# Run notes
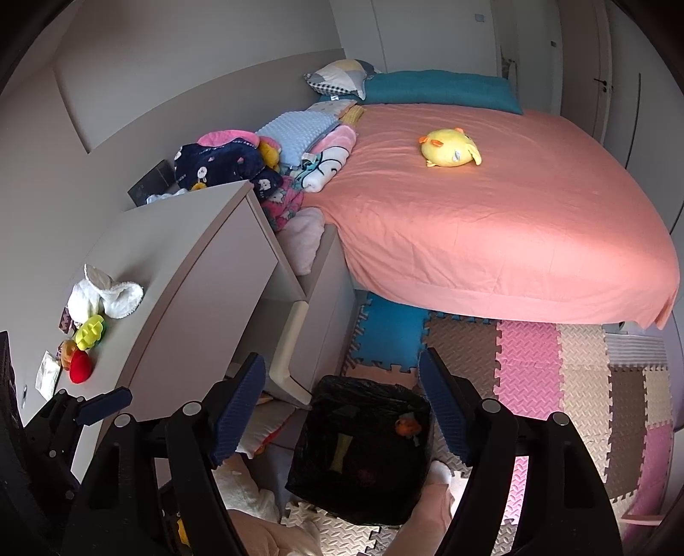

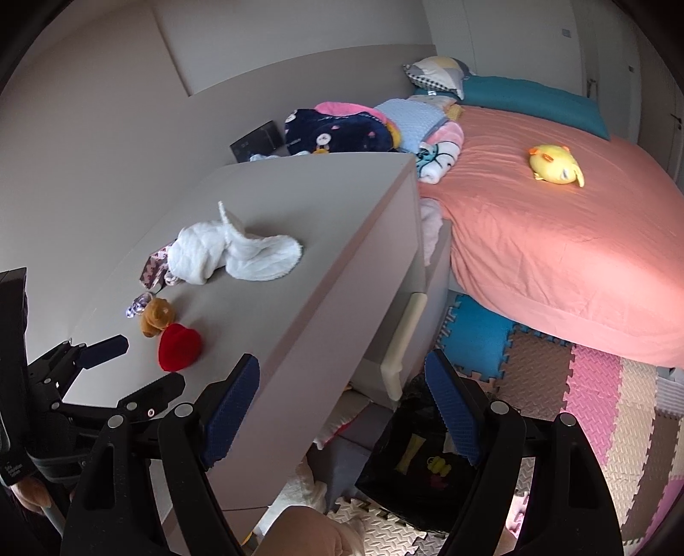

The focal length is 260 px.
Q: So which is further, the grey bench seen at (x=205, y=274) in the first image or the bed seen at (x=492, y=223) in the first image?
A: the bed
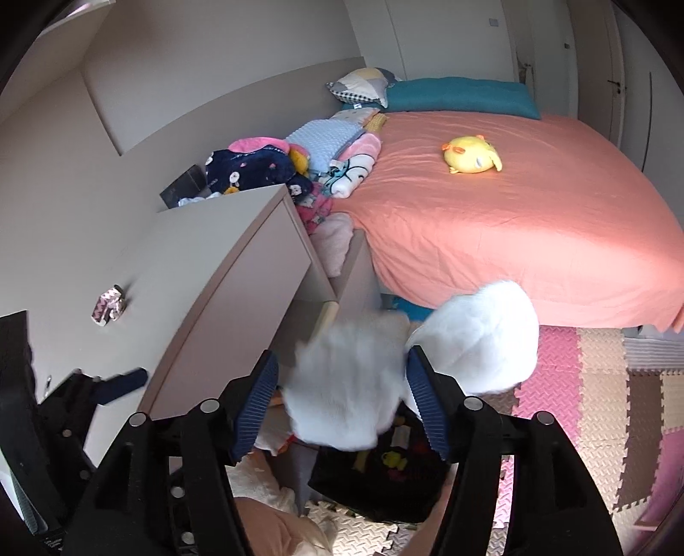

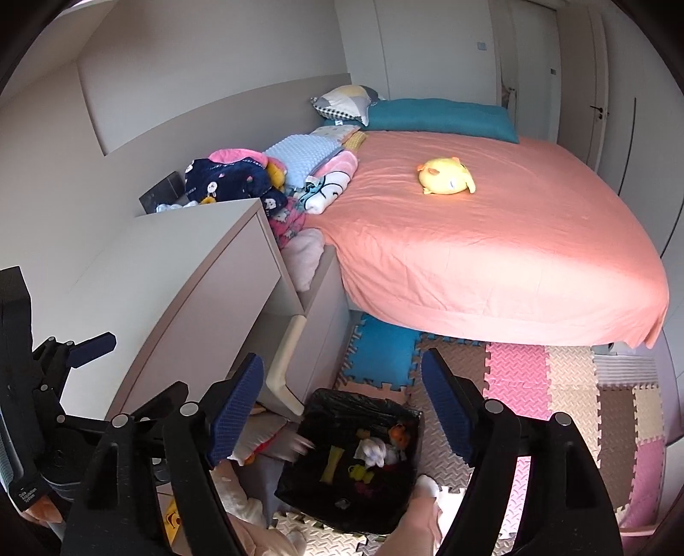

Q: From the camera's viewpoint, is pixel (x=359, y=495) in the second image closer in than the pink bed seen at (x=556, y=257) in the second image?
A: no
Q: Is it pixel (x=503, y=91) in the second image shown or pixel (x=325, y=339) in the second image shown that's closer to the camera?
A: pixel (x=325, y=339) in the second image shown
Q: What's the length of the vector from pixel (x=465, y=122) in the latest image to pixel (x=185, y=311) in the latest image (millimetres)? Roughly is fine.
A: 1870 mm
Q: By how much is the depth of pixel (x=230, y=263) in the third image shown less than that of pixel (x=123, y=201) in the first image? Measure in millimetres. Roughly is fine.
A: 194 mm
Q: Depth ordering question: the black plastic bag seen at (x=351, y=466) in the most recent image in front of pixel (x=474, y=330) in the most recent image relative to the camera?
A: yes
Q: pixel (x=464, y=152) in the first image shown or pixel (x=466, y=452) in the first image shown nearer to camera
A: pixel (x=466, y=452) in the first image shown
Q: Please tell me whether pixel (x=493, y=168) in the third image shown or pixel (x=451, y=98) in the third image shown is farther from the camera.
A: pixel (x=451, y=98) in the third image shown
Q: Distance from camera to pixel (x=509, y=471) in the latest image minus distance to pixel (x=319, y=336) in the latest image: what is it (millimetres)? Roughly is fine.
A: -702 mm
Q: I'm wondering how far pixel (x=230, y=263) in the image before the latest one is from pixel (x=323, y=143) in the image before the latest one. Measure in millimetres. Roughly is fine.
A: 743 mm
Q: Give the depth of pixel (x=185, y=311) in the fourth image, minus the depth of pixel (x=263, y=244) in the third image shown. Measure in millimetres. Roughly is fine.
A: -87 mm
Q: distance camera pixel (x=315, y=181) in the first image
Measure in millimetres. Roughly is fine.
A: 774 mm
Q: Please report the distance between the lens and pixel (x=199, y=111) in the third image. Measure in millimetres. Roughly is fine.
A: 652 mm
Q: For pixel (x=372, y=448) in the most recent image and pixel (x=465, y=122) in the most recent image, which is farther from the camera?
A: pixel (x=465, y=122) in the most recent image
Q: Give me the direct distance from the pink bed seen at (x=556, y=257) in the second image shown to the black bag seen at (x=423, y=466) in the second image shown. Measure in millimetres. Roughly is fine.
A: 715 mm
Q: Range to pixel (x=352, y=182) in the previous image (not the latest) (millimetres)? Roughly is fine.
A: 832 mm
